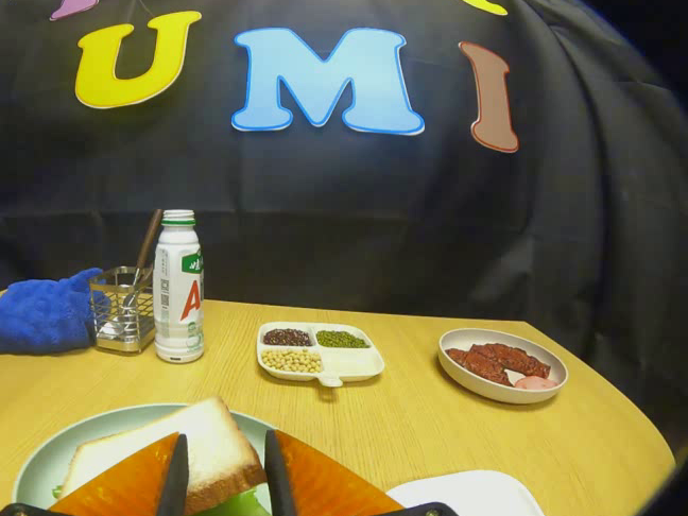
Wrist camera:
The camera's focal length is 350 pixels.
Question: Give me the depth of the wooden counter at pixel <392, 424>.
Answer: around 31.1 centimeters

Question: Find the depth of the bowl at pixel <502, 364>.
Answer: around 45.1 centimeters

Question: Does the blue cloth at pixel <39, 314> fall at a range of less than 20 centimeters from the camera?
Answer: no

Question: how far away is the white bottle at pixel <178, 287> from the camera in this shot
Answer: around 35.2 centimeters

